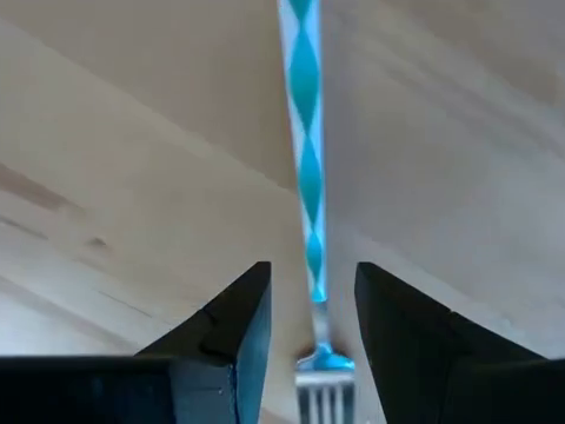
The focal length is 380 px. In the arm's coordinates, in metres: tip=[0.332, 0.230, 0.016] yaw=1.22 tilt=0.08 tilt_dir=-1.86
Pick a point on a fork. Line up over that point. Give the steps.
Fork: at (307, 177)
Going straight down, the gripper lands at: (321, 247)
Gap right in the image: about -0.005 m
Gap up in the image: about 0.024 m
Image right, in the arm's axes = (cos(yaw), sin(yaw)) = (cos(1.22), sin(1.22)) = (0.344, 0.939)
Image up, in the arm's axes = (-sin(yaw), cos(yaw)) = (-0.939, 0.344)
Move = gap right * image right + gap up * image up = -0.005 * (0.344, 0.939) + 0.024 * (-0.939, 0.344) = (-0.024, 0.004) m
New position = tip + move = (0.332, 0.230) + (-0.024, 0.004) = (0.308, 0.234) m
Distance to move = sqrt((-0.024)^2 + 0.004^2) = 0.024 m
Already lined up (within 0.02 m)? 0.024 >= 0.02, so no
